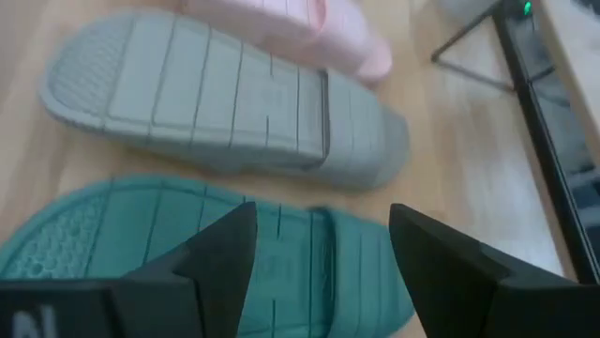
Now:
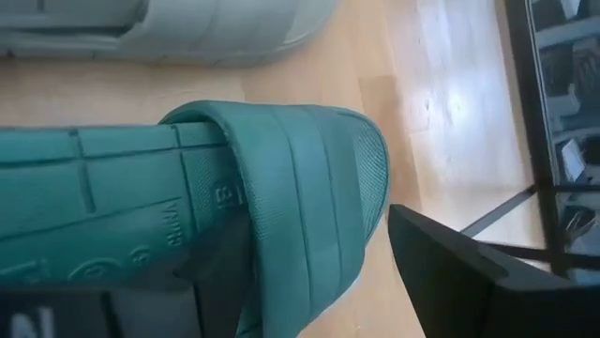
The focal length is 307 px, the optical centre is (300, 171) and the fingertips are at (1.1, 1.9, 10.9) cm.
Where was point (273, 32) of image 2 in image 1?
[369, 177]
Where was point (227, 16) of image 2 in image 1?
[352, 166]
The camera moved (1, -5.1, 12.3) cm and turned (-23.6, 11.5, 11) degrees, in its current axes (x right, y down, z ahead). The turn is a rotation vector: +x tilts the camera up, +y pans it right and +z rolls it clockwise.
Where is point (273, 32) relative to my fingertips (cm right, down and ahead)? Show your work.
In image 1: (369, 177)
Lens distortion: small
With the camera's turn undone = (369, 177) rotated by (23.6, -11.5, -11) degrees = (296, 37)
Disparity in x = 296 − 273 = 23 px
Pixels from centre = 296 − 300 = -4 px
Depth = (focal length × move right − pixels from centre × move ahead) / disparity = (307 × 1 − (-4) × 12.3) / 23 = (307 − (-49.2)) / 23 = 356.2 / 23 = 15.5 cm
Right of the camera = (x − centre x) × depth / focal length = (273 − 300) × 15.5 / 307 = -1.4 cm
Down from the camera = (y − centre y) × depth / focal length = (32 − 171) × 15.5 / 307 = -7.0 cm
Offset = (right, down, depth) − fingertips = (-1.4, -7.0, 15.5) − (1.1, 1.9, 10.9) = (-2.5, -8.9, 4.6) cm
Between the fingers? no
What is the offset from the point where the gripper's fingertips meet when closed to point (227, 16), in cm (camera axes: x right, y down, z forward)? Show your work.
In image 1: (352, 166)
Lens distortion: small
With the camera's turn undone = (352, 166) rotated by (23.6, -11.5, -11) degrees = (276, 27)
Disparity in x = 276 − 227 = 49 px
Pixels from centre = 276 − 300 = -24 px
Depth = (focal length × move right − pixels from centre × move ahead) / disparity = (307 × 1 − (-24) × 12.3) / 49 = (307 − (-295.2)) / 49 = 602.2 / 49 = 12.3 cm
Right of the camera = (x − centre x) × depth / focal length = (227 − 300) × 12.3 / 307 = -2.9 cm
Down from the camera = (y − centre y) × depth / focal length = (16 − 171) × 12.3 / 307 = -6.2 cm
Offset = (right, down, depth) − fingertips = (-2.9, -6.2, 12.3) − (1.1, 1.9, 10.9) = (-4.0, -8.1, 1.4) cm
Between the fingers? no
